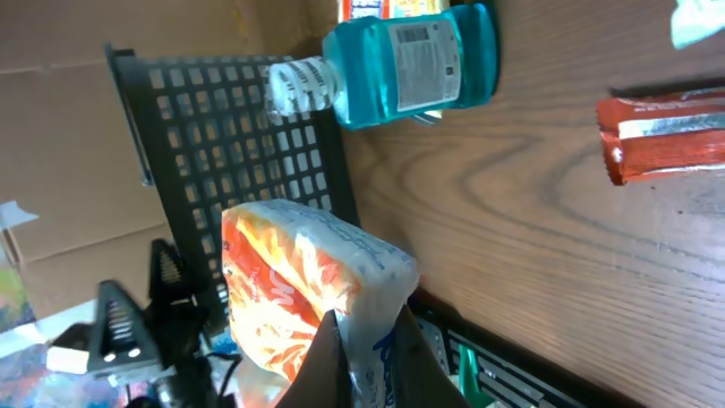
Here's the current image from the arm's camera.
Measured from the camera, is the point at (579,152) farther than the point at (538,376)? Yes or no?
no
What's the distance from my viewpoint to the point at (453,184) in cm?
I'd say 37.4 cm.
What's the camera's distance to the point at (22,226) in cm?
75.8 cm, roughly.
Estimate the distance from the camera to the point at (632,321). Answer in cm.
About 24.7 cm.
How far apart are the point at (22,226) and the point at (538,376) in real space, point to point in cm?
It comes to 97.0 cm.
